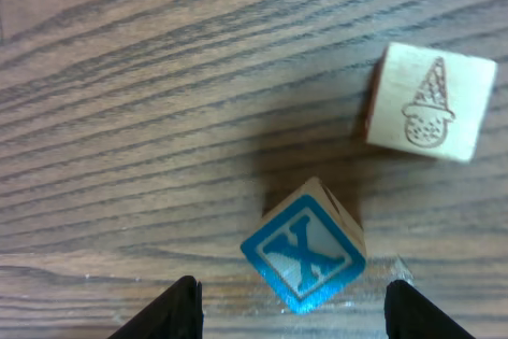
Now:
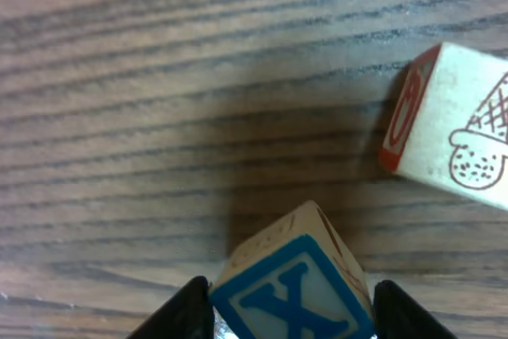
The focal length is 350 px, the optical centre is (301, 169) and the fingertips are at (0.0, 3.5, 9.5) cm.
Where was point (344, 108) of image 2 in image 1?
[332, 100]
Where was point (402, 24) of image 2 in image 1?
[370, 30]
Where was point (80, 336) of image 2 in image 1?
[145, 304]
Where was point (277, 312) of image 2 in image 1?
[291, 254]
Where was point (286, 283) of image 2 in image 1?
[295, 232]
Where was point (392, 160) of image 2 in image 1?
[365, 134]
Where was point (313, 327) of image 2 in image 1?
[318, 263]
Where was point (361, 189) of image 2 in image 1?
[354, 164]
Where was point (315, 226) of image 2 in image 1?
[314, 189]
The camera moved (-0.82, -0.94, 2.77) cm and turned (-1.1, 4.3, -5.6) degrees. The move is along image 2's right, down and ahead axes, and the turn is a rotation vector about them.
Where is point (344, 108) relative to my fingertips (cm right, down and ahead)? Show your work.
In image 1: (332, 100)
Lens distortion: small
Without the rotation = (332, 100) rotated by (1.1, -4.3, 5.6) degrees = (313, 95)
Parallax in x = 313 - 344 = -31 px
Pixels from centre = 313 - 301 = 12 px
Depth = (focal length * move right - pixels from centre * move ahead) / parallax = (350 * (-0.82) - 12 * 2.77) / (-31) = (-287 - 33.24) / (-31) = -320.24 / (-31) = 10.3 cm
Right of the camera = (x - centre x) * depth / focal length = (344 - 301) * 10.3 / 350 = 1.3 cm
Down from the camera = (y - centre y) * depth / focal length = (108 - 169) * 10.3 / 350 = -1.8 cm
Offset = (right, down, depth) - fingertips = (1.3, -1.8, 10.3) - (0.0, 3.5, 9.5) = (1.3, -5.3, 0.8) cm
Would the fingertips close on that exact spot? no
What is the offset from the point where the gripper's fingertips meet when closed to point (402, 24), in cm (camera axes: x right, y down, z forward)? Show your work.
In image 1: (370, 30)
Lens distortion: small
Without the rotation = (370, 30) rotated by (1.1, -4.3, 5.6) degrees = (357, 30)
Parallax in x = 357 - 402 = -45 px
Pixels from centre = 357 - 301 = 56 px
Depth = (focal length * move right - pixels from centre * move ahead) / parallax = (350 * (-0.82) - 56 * 2.77) / (-45) = (-287 - 155.12) / (-45) = -442.12 / (-45) = 9.8 cm
Right of the camera = (x - centre x) * depth / focal length = (402 - 301) * 9.8 / 350 = 2.8 cm
Down from the camera = (y - centre y) * depth / focal length = (24 - 169) * 9.8 / 350 = -4.1 cm
Offset = (right, down, depth) - fingertips = (2.8, -4.1, 9.8) - (0.0, 3.5, 9.5) = (2.8, -7.6, 0.3) cm
Would the fingertips close on that exact spot? no
